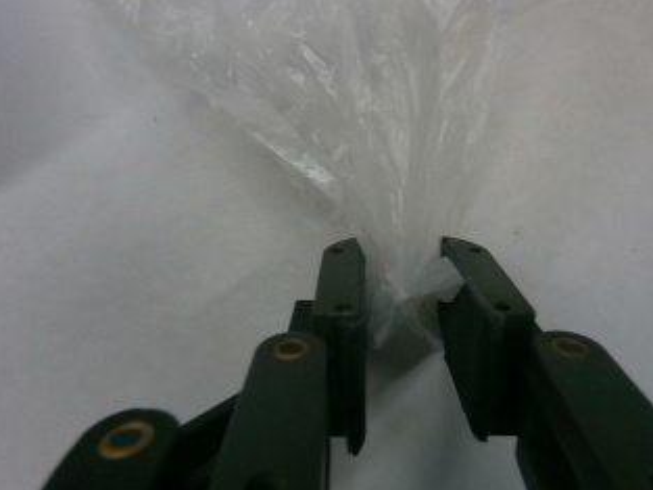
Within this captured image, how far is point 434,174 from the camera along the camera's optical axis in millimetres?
101

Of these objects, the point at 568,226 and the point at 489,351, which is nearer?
the point at 489,351

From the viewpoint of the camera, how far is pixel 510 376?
70mm

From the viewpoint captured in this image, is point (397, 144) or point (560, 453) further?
point (397, 144)

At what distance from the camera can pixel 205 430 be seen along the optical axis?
0.063 meters

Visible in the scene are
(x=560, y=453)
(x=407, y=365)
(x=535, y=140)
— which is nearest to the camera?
(x=560, y=453)

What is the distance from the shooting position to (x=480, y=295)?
73 millimetres

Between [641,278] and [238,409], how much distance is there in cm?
10.6

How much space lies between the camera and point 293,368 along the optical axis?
63mm

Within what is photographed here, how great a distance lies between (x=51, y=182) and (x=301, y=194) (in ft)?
0.222

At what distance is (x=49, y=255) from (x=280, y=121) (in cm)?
6.8

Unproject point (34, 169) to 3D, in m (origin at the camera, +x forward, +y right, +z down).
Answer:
(0.125, -0.076, -0.020)

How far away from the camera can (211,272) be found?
11.6cm

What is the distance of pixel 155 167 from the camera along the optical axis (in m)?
0.123

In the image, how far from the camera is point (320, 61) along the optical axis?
0.353 feet

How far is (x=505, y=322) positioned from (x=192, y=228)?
81 millimetres

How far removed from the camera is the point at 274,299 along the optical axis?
0.371 ft

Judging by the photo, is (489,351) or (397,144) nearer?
(489,351)

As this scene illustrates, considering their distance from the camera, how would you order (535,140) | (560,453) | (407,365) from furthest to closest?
(535,140) → (407,365) → (560,453)

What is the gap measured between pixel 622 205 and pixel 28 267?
0.153 metres

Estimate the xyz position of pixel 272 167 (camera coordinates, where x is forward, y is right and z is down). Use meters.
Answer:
(0.113, -0.013, -0.019)

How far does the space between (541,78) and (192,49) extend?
96 millimetres

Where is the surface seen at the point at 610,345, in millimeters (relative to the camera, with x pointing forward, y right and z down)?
(106, 70, 25)
